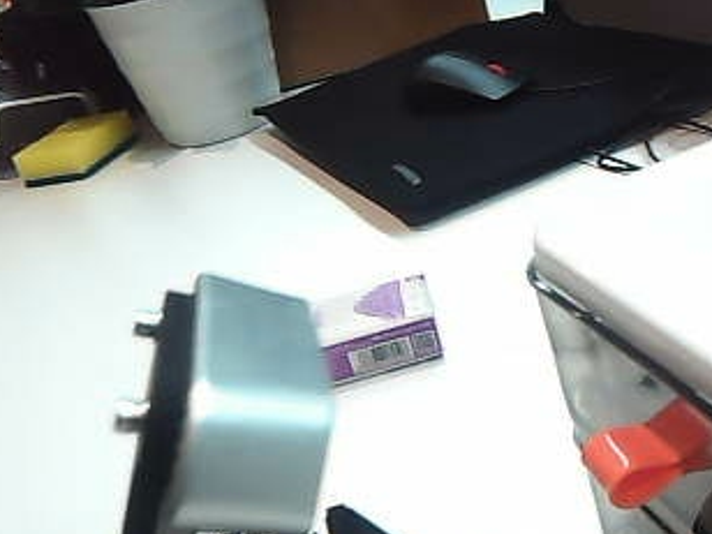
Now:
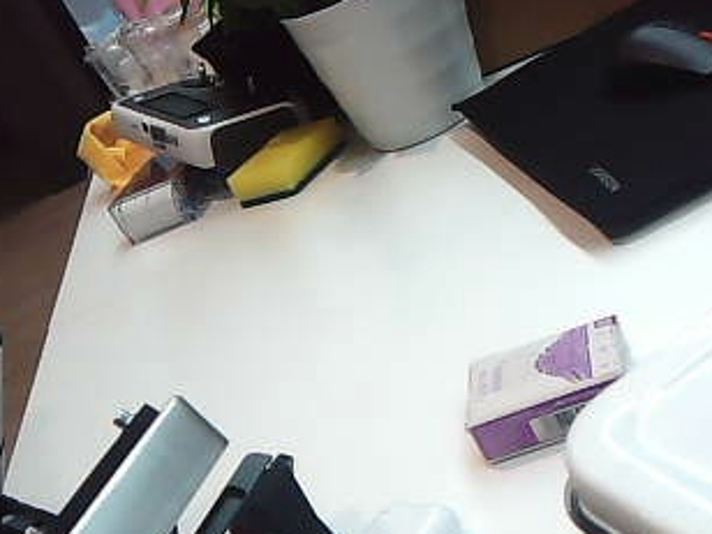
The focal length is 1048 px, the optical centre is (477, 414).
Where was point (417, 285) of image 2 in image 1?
[225, 257]
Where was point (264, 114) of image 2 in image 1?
[53, 100]
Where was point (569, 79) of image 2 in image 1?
[368, 96]
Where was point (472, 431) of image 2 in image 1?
hidden
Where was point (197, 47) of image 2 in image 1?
out of view
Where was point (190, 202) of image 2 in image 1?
out of view
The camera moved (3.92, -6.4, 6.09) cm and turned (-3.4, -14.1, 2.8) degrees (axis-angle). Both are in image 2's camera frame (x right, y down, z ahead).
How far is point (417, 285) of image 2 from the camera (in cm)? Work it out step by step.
Match in image 1: (225, 257)
Lens distortion: small
Corrected for the turn = (225, 257) rotated by (3.4, 14.1, -2.8) degrees = (478, 204)
Shift in y = 204 - 285 = -81 px
Pixels from centre = 204 - 414 = -210 px
Depth = (focal length × move down - pixels from centre × move ahead) / shift = (1048 × (-6.4) - (-210) × 6.09) / (-81) = (-6707.2 - (-1278.9)) / (-81) = -5428.3 / (-81) = 67.0 cm
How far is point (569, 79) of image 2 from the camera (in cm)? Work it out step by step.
Match in image 1: (368, 96)
Lens distortion: small
Corrected for the turn = (368, 96) rotated by (3.4, 14.1, -2.8) degrees = (610, 25)
Shift in y = 25 - 79 = -54 px
Pixels from centre = 25 - 414 = -389 px
Depth = (focal length × move down - pixels from centre × move ahead) / shift = (1048 × (-6.4) - (-389) × 6.09) / (-54) = (-6707.2 - (-2369.01)) / (-54) = -4338.19 / (-54) = 80.3 cm
